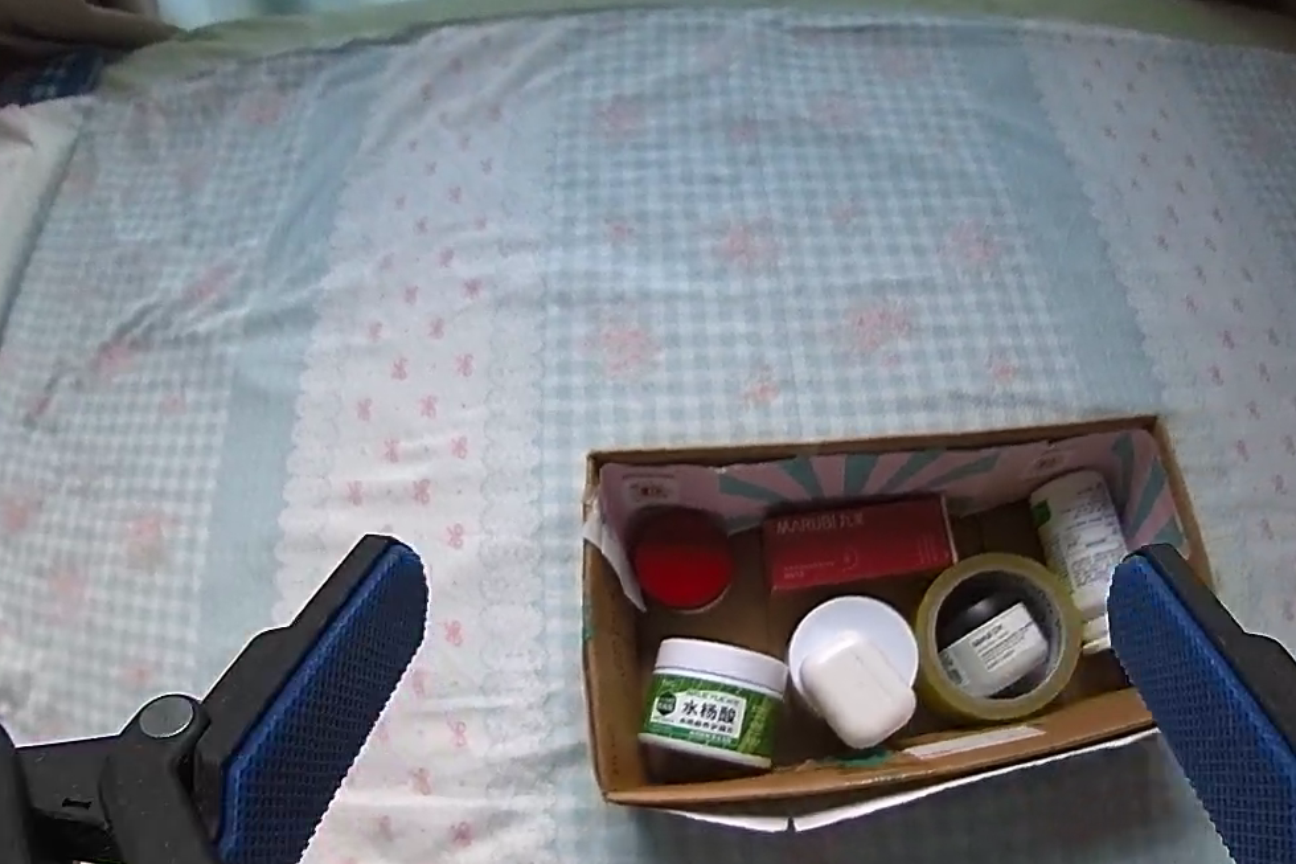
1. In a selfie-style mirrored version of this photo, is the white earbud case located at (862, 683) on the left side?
yes
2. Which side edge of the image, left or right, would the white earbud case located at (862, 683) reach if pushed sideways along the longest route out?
left
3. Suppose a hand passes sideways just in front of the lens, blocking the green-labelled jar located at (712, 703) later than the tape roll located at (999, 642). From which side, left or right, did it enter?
right
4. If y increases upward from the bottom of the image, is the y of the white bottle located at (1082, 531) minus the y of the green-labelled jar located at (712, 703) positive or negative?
positive
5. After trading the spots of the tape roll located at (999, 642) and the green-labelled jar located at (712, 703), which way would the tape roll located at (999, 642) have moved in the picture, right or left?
left
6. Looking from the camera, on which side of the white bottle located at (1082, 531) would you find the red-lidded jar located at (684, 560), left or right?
left
